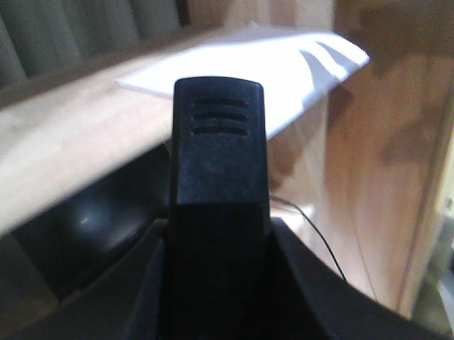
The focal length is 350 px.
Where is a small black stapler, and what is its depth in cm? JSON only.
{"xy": [218, 155], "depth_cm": 10.1}
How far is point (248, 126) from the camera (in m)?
0.106
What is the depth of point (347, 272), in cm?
92.6
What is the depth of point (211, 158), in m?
0.101
